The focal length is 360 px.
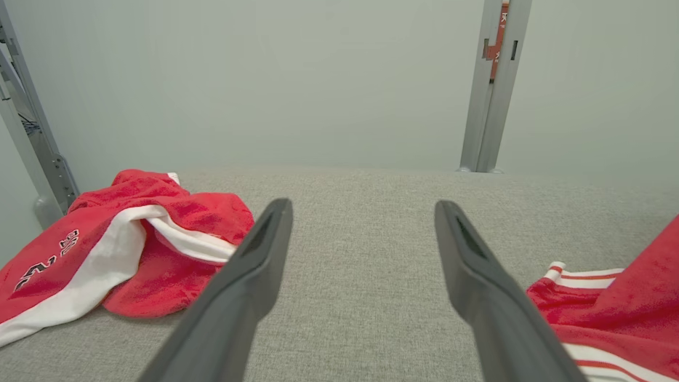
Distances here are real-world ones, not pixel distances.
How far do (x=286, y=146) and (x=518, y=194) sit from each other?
20.44 inches

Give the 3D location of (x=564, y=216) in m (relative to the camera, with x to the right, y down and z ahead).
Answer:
(0.230, 0.026, 0.352)

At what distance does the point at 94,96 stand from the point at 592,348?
0.958m

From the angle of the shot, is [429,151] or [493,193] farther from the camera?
[429,151]

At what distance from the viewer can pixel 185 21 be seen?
2.257 ft

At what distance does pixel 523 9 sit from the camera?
0.609 metres

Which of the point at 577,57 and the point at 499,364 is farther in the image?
the point at 577,57

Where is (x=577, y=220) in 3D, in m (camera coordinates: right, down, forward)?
(0.238, 0.030, 0.344)

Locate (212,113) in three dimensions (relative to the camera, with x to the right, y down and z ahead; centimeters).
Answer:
(-27.4, -16.9, 77.3)

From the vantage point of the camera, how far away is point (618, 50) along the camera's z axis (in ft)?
2.017

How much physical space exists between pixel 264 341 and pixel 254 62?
1.986ft

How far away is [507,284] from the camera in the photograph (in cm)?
7.4

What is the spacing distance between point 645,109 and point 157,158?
1.048 metres

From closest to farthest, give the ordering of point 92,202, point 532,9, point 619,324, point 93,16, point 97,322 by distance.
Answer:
1. point 619,324
2. point 97,322
3. point 92,202
4. point 532,9
5. point 93,16

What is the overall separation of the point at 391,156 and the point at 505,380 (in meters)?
0.726

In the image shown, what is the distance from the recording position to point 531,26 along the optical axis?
61.8cm

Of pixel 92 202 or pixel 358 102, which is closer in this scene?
pixel 92 202

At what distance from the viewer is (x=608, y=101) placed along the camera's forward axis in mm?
660

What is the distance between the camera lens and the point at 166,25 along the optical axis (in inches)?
27.34

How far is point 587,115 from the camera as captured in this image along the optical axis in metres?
0.677

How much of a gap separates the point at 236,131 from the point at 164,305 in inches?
23.30

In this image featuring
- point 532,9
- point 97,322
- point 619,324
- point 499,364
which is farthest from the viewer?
point 532,9

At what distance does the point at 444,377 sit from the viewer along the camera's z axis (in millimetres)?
210
